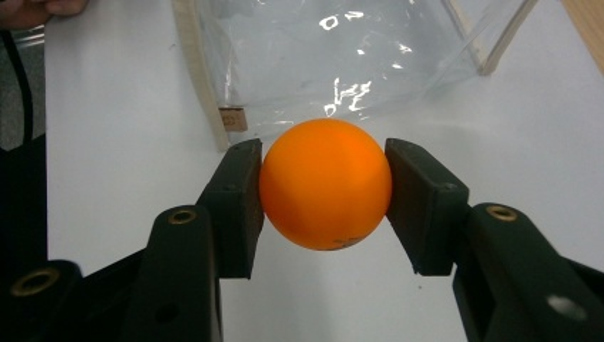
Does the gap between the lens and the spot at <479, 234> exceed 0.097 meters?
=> no
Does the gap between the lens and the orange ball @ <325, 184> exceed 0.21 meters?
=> no
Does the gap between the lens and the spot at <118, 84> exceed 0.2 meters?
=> yes
